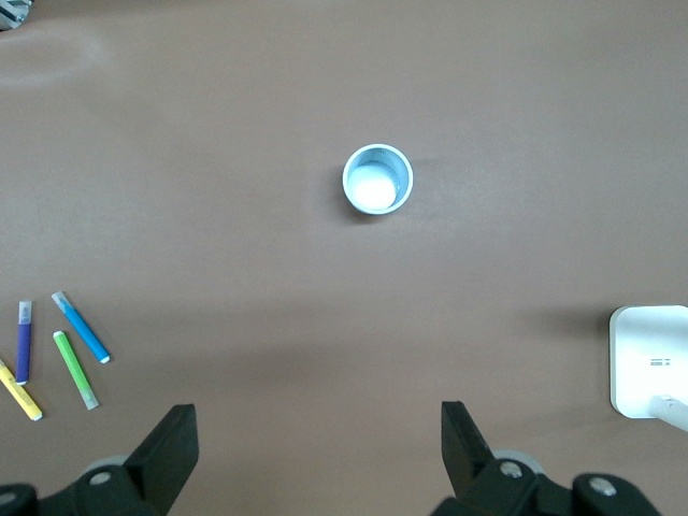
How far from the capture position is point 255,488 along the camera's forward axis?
2.152 ft

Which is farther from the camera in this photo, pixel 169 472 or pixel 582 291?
pixel 582 291

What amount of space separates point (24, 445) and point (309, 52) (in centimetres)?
76.7

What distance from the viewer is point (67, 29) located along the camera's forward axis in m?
0.631

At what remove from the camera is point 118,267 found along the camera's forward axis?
0.644 meters

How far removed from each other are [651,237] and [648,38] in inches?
11.49

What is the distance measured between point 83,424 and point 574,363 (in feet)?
2.548

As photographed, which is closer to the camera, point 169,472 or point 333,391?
point 169,472

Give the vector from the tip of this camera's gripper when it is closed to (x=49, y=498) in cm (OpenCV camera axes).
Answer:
(-6.5, 0.1, -5.9)

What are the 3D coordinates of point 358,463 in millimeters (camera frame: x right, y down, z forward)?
(19, 320, 648)

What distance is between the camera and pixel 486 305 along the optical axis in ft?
2.072

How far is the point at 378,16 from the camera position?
616 millimetres

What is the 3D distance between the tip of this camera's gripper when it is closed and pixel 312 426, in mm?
525

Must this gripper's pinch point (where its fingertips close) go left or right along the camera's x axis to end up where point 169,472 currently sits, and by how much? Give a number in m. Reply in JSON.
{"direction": "left", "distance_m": 0.043}

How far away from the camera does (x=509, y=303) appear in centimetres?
63.0

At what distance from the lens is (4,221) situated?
646mm

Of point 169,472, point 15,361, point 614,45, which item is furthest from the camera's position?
point 15,361

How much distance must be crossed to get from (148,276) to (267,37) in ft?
1.340

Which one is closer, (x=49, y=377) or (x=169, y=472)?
(x=169, y=472)

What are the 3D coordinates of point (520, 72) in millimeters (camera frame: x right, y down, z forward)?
(259, -278, 614)

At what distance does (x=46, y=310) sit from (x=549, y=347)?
30.92 inches

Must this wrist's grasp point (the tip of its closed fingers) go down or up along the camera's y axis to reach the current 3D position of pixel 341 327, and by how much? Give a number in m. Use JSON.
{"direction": "down", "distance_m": 0.044}

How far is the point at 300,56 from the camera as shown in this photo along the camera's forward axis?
2.042 ft

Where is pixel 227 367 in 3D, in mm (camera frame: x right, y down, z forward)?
(-186, 167, 647)

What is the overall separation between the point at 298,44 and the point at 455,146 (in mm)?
281

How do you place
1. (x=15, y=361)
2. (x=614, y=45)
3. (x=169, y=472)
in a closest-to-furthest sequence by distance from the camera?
(x=169, y=472) → (x=614, y=45) → (x=15, y=361)

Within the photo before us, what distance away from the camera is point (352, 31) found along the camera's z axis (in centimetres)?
61.9
